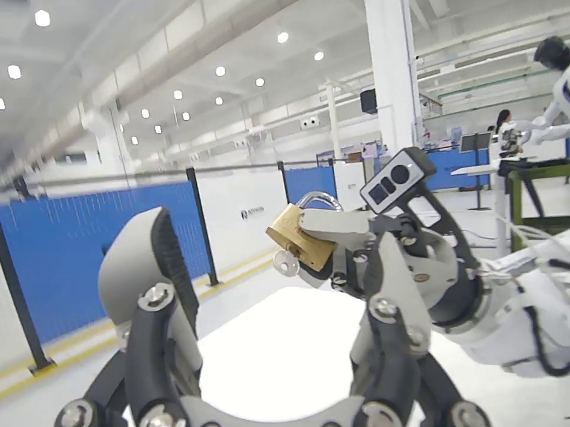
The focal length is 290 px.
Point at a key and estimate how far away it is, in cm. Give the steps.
Location: (285, 263)
Endpoints: (276, 254), (297, 274)
Size in the image = √((297 − 276)² + (274 − 254)²) = 29 px
True size ≈ 2.1 cm
Depth = focal length × true size ÷ size in the image = 290 × 2.1 ÷ 29 = 21.0 cm
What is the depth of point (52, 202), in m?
1.817
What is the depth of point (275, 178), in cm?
367.2
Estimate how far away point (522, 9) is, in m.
4.217
